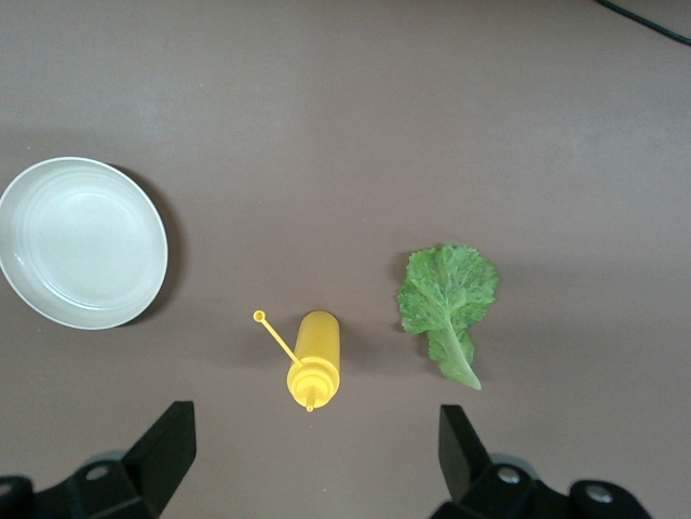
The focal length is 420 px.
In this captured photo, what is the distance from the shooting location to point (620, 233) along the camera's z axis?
48.3 centimetres

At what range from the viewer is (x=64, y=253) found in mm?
496

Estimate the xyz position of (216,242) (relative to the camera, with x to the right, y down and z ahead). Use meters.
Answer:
(-0.157, -0.022, 0.497)

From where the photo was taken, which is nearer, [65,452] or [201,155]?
[201,155]

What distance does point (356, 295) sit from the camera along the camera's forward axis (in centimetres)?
50.6

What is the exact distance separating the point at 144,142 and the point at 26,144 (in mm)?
139

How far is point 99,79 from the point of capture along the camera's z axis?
463 mm

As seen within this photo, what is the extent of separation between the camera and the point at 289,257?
49.8 cm

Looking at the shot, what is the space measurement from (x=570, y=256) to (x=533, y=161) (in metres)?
0.121

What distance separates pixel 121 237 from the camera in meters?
0.491

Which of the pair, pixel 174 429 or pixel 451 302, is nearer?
pixel 174 429

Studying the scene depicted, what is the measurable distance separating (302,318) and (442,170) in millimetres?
240

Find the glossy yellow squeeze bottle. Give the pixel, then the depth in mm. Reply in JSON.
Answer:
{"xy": [314, 362], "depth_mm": 378}

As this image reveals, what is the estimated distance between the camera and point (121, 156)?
479mm

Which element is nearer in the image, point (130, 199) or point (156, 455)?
point (156, 455)

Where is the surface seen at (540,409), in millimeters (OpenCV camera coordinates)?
(246, 189, 530)

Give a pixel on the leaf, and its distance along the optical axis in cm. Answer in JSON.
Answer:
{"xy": [448, 304], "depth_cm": 48.1}

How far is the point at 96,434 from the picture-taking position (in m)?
0.552

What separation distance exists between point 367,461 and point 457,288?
0.263 metres
